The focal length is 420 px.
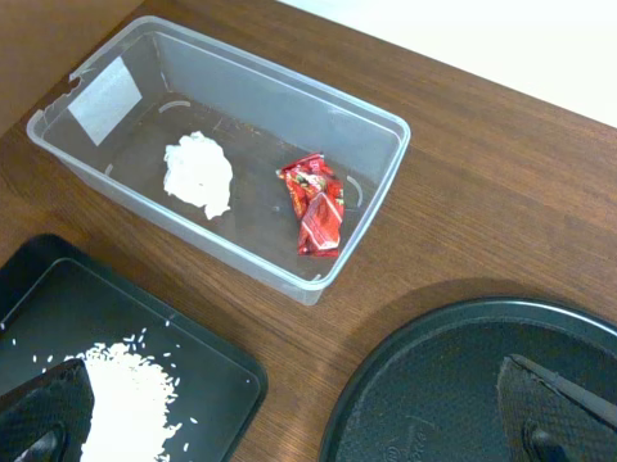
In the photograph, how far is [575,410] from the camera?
0.07 m

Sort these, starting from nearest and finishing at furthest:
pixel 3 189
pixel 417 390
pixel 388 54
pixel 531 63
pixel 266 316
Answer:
pixel 417 390
pixel 266 316
pixel 3 189
pixel 531 63
pixel 388 54

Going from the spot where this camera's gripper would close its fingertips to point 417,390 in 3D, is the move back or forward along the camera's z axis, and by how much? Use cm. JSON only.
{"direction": "forward", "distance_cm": 27.5}

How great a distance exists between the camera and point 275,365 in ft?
1.26

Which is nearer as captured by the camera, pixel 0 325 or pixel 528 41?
pixel 0 325

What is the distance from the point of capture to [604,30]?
0.43 metres

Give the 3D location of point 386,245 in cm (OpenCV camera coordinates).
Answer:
(8.1, 1.5, 43.7)

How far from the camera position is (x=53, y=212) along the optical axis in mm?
445

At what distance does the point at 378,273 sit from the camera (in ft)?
1.39

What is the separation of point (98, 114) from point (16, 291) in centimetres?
19.5

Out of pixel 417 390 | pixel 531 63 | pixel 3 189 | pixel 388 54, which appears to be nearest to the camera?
pixel 417 390

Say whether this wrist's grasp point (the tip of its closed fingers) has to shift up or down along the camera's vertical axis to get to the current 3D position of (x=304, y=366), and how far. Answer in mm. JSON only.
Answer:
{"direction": "down", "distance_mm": 91}

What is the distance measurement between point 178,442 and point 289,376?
0.357ft

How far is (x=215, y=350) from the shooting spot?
1.250 ft

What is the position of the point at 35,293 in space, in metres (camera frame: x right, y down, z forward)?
(-0.268, 0.061, 0.399)

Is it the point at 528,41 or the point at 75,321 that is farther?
the point at 528,41

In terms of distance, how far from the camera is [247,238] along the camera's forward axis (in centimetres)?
43.2

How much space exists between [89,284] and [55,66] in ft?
0.98

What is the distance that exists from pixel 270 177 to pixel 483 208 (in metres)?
0.24

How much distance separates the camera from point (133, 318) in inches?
15.41

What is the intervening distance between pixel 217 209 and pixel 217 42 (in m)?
0.17

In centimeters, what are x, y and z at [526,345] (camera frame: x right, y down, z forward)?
(20.2, 10.7, 39.0)

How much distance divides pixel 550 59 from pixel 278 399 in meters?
0.48

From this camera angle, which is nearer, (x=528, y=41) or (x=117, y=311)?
(x=117, y=311)

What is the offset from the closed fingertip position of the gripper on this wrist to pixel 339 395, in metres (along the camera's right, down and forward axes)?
(0.030, 0.109, 0.267)

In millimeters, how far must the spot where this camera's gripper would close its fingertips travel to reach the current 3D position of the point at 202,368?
308

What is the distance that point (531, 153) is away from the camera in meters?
0.49
